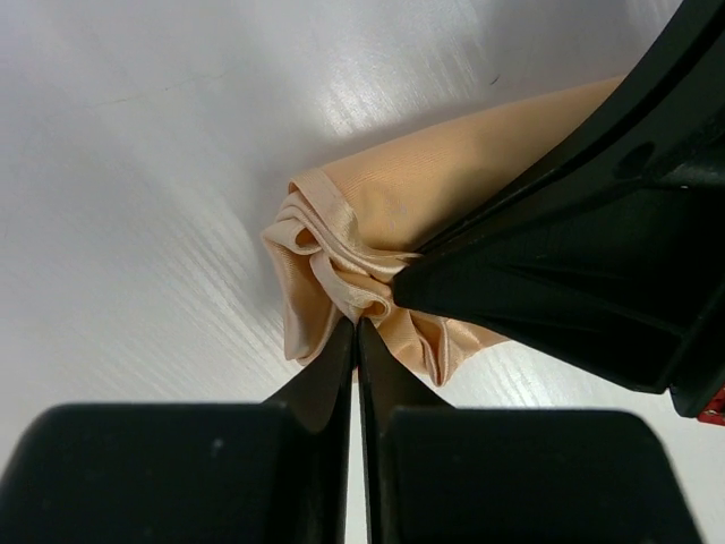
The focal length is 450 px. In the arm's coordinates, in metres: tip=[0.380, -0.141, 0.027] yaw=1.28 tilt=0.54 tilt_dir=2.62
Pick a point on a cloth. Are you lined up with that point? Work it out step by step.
Cloth: pixel (356, 215)
Where the gripper would land: (347, 309)
Error right in the picture: about -0.001 m
Error up in the picture: about 0.041 m
Picture right, in the arm's axes = (cos(yaw), sin(yaw)) = (cos(1.28), sin(1.28)) = (0.287, 0.958)
Picture up, in the arm's axes = (-sin(yaw), cos(yaw)) = (-0.958, 0.287)
Move = error right * picture right + error up * picture up = -0.001 * (0.287, 0.958) + 0.041 * (-0.958, 0.287) = (-0.040, 0.011) m
Goal = tip + move = (0.380, -0.141) + (-0.040, 0.011) = (0.340, -0.130) m
Distance to move = sqrt((-0.040)^2 + 0.011^2) = 0.041 m
Lined up (within 0.02 m)? 0.041 >= 0.02, so no
